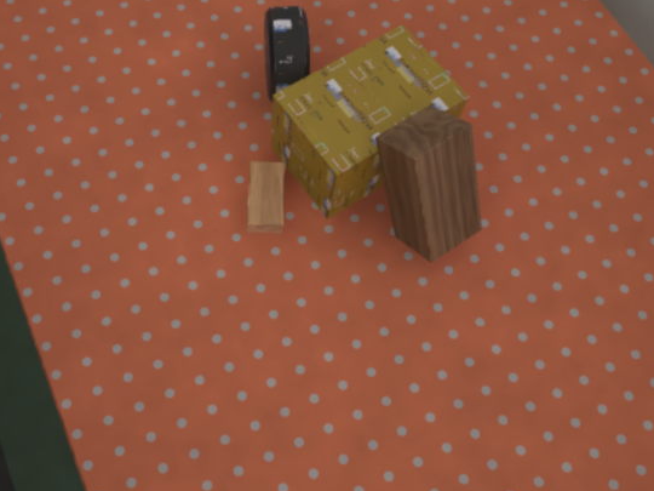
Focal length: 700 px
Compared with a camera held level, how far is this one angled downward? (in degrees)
approximately 65 degrees
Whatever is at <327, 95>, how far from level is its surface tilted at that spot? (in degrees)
approximately 0 degrees
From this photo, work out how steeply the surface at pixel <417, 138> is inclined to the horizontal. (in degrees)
approximately 30 degrees
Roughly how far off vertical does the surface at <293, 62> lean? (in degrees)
approximately 43 degrees
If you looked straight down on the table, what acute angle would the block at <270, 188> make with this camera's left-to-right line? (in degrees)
approximately 90 degrees
